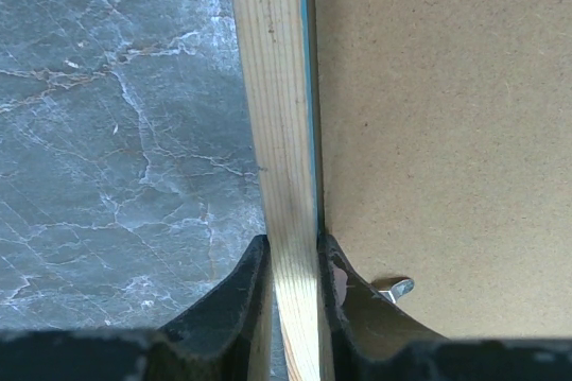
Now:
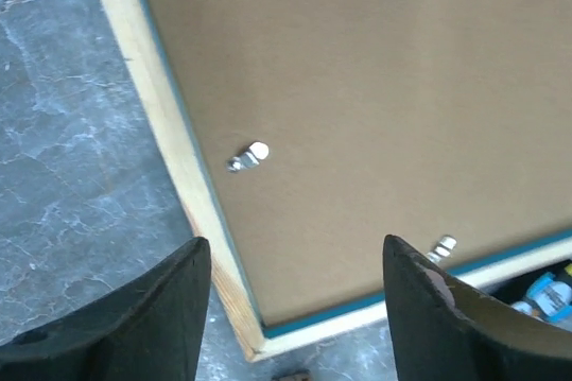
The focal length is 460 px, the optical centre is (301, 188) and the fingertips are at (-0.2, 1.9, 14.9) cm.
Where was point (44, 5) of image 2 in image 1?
[181, 64]
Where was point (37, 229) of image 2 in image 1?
[120, 294]
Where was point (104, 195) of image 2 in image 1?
[206, 281]
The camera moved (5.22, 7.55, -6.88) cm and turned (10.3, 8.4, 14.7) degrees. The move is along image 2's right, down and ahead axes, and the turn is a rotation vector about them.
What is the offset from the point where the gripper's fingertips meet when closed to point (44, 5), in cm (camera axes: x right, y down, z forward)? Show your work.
In image 1: (181, 64)
Lens distortion: small
With the camera's turn undone = (181, 64) rotated by (-10.3, -8.4, -14.7) degrees = (92, 188)
Parallax in y = 188 - 5 = 183 px
Pixels from centre = 188 - 188 = 0 px
Depth = (focal length * move down - pixels from centre * move ahead) / parallax = (460 * 7.55 - 0 * (-6.88)) / 183 = (3473 - 0) / 183 = 3473 / 183 = 19.0 cm
Right of the camera: about -10.8 cm
Down from the camera: about -7.6 cm
From the fingertips = (right, down, depth) - fingertips = (-10.8, -7.6, 19.0) - (-0.2, 1.9, 14.9) = (-10.6, -9.5, 4.1) cm
Between the fingers? no
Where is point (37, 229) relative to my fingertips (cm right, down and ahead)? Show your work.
In image 1: (120, 294)
Lens distortion: small
With the camera's turn undone = (120, 294) rotated by (-10.3, -8.4, -14.7) degrees = (71, 456)
Parallax in y = 456 - 229 = 227 px
Pixels from centre = 456 - 188 = 268 px
Depth = (focal length * move down - pixels from centre * move ahead) / parallax = (460 * 7.55 - 268 * (-6.88)) / 227 = (3473 - (-1843.84)) / 227 = 5316.84 / 227 = 23.4 cm
Right of the camera = (x - centre x) * depth / focal length = (37 - 301) * 23.4 / 460 = -13.4 cm
Down from the camera = (y - centre y) * depth / focal length = (229 - 188) * 23.4 / 460 = 2.1 cm
From the fingertips = (right, down, depth) - fingertips = (-13.4, 2.1, 23.4) - (-0.2, 1.9, 14.9) = (-13.2, 0.2, 8.5) cm
Between the fingers? no
